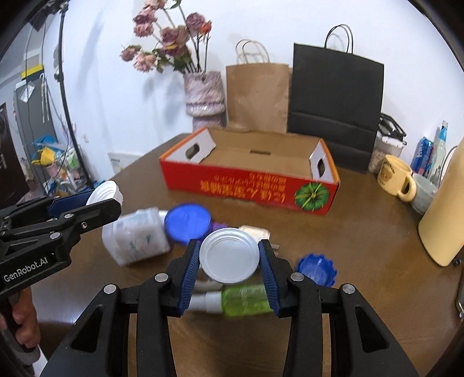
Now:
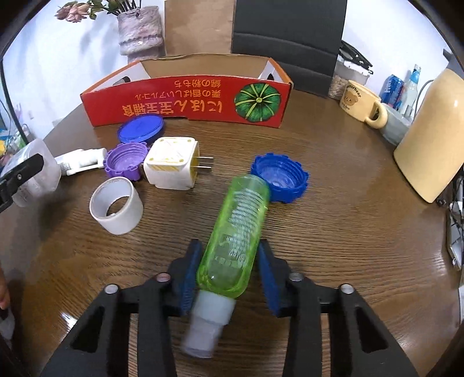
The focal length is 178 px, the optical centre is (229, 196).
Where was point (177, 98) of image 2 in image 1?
[250, 187]
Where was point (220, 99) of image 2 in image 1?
[284, 192]
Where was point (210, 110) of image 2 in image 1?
[275, 199]
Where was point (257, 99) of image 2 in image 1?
[312, 195]
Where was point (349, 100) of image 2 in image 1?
[385, 177]
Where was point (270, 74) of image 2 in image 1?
[321, 160]
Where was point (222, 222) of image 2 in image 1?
hidden
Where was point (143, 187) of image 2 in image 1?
hidden
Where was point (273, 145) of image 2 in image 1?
[320, 232]
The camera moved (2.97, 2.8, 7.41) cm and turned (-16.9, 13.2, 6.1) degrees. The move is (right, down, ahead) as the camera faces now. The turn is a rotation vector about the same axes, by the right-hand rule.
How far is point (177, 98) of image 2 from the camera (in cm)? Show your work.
Same point in image 1: (250, 187)
Lens distortion: too large to triangulate
Depth by eye: about 20.1 cm
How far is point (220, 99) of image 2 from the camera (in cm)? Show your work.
Same point in image 1: (284, 192)
Lens distortion: too large to triangulate
Depth by eye: about 20.1 cm
